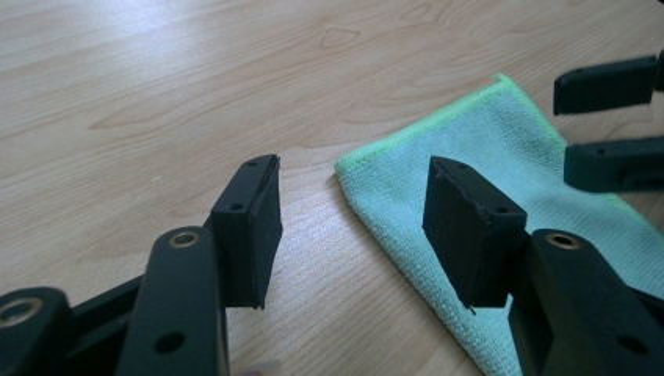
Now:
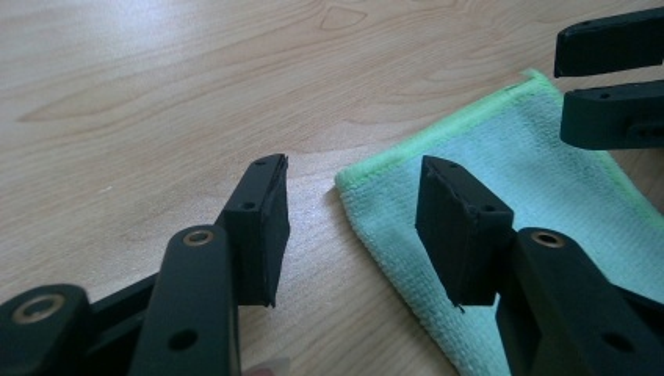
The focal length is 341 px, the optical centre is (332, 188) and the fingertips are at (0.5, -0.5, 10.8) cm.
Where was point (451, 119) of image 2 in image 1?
[430, 116]
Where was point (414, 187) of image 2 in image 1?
[398, 171]
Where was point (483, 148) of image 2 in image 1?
[457, 139]
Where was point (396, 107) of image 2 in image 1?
[386, 109]
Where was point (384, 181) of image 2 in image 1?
[373, 166]
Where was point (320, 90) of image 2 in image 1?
[321, 97]
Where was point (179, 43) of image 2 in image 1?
[206, 63]
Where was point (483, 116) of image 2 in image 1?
[457, 113]
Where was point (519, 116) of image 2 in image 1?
[488, 112]
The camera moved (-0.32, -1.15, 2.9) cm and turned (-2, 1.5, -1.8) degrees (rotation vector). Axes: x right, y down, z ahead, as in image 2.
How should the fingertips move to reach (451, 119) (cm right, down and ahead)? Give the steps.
Match in image 1: (430, 116)
Lens distortion: small
Corrected for the turn = (430, 116) rotated by (2, -1.5, 1.8) degrees = (424, 107)
Parallax in x = 424 - 451 = -27 px
Pixels from centre = 424 - 332 = 92 px
Depth = (focal length * move right - pixels from centre * move ahead) / parallax = (341 * (-0.32) - 92 * 2.9) / (-27) = (-109.12 - 266.8) / (-27) = -375.92 / (-27) = 13.9 cm
Right of the camera = (x - centre x) * depth / focal length = (451 - 332) * 13.9 / 341 = 4.9 cm
Down from the camera = (y - centre y) * depth / focal length = (119 - 188) * 13.9 / 341 = -2.8 cm
From the fingertips = (right, down, depth) - fingertips = (4.9, -2.8, 13.9) - (0.5, -0.5, 10.8) = (4.4, -2.3, 3.1) cm
If I closed now, would that point be between the fingertips? no
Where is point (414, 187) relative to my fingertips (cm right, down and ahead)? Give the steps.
Match in image 1: (398, 171)
Lens distortion: small
Corrected for the turn = (398, 171) rotated by (2, -1.5, 1.8) degrees = (390, 161)
Parallax in y = 161 - 187 = -26 px
Pixels from centre = 161 - 188 = -27 px
Depth = (focal length * move down - pixels from centre * move ahead) / parallax = (341 * (-1.15) - (-27) * 2.9) / (-26) = (-392.15 - (-78.3)) / (-26) = -313.85 / (-26) = 12.1 cm
Right of the camera = (x - centre x) * depth / focal length = (414 - 332) * 12.1 / 341 = 2.9 cm
Down from the camera = (y - centre y) * depth / focal length = (187 - 188) * 12.1 / 341 = 0.0 cm
From the fingertips = (right, down, depth) - fingertips = (2.9, 0.0, 12.1) - (0.5, -0.5, 10.8) = (2.4, 0.5, 1.3) cm
If I closed now, would that point be between the fingertips? maybe
